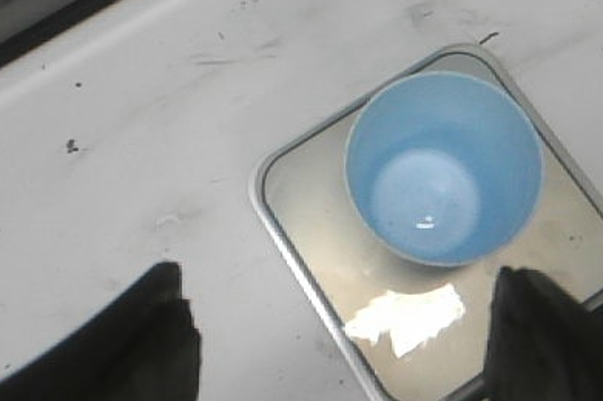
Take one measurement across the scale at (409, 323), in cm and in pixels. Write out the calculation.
Actual size ≈ 14.1 cm
Edges: (344, 355), (598, 196)
Size in pixels = √((598 - 344)² + (355 - 196)²) = 300 px
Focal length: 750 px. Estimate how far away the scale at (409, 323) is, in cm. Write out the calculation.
Depth = focal length × actual size / size in pixels = 750 × 14.1 / 300 = 35.2 cm
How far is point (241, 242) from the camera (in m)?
0.395
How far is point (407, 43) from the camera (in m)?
0.424
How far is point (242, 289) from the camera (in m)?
0.389
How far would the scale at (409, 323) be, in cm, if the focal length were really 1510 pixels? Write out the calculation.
Depth = focal length × actual size / size in pixels = 1510 × 14.1 / 300 = 71.0 cm
